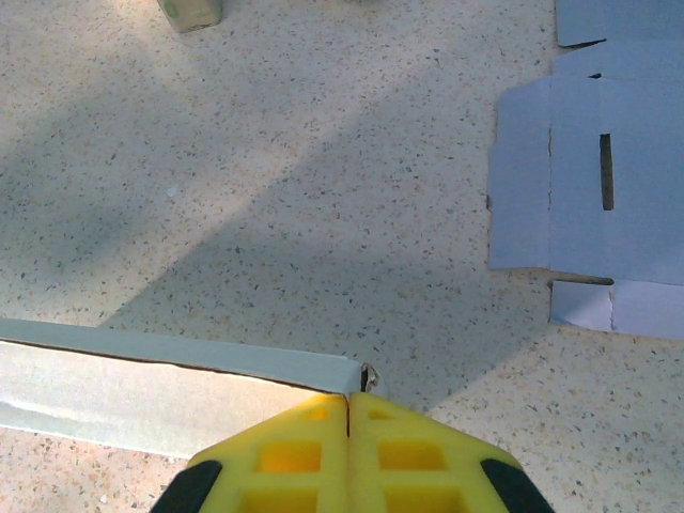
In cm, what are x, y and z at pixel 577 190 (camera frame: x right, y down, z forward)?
(13.3, -4.0, 23.6)

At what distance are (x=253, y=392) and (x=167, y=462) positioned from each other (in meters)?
0.170

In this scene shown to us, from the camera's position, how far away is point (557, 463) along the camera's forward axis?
204 mm

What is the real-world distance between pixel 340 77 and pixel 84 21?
0.258 metres

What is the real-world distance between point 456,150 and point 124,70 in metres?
0.284

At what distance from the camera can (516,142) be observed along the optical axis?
0.854ft

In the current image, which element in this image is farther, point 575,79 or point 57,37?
point 57,37

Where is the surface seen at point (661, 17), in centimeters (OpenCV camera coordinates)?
(20.8, -16.0, 27.3)

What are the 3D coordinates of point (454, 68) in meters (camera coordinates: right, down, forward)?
(0.081, -0.139, 0.302)

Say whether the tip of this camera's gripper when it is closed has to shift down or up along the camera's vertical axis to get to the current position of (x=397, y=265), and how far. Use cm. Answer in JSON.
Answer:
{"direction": "up", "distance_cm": 3.2}

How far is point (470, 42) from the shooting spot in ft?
1.014

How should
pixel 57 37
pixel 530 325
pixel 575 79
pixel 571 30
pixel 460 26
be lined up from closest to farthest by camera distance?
pixel 530 325 < pixel 575 79 < pixel 571 30 < pixel 460 26 < pixel 57 37

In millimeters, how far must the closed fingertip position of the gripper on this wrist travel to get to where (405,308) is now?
154

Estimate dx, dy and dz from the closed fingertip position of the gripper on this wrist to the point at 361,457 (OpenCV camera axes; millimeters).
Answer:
(1, -4, -28)

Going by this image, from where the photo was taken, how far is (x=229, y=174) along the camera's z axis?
11.62 inches

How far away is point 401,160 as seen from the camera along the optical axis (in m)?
0.280

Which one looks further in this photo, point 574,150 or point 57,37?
point 57,37

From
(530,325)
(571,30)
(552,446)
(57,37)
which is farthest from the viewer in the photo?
(57,37)

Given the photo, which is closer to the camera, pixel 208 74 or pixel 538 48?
pixel 538 48

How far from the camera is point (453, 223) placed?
0.258m

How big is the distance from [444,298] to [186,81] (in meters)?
0.265

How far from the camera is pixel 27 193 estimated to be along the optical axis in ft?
1.033

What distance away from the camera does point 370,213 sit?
10.58 inches

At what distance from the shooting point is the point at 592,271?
222mm

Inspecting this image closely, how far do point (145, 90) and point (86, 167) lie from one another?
0.079 metres

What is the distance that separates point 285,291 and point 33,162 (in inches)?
9.42

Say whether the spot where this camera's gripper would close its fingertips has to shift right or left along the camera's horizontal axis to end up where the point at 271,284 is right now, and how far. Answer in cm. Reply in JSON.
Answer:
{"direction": "left", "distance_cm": 4.6}
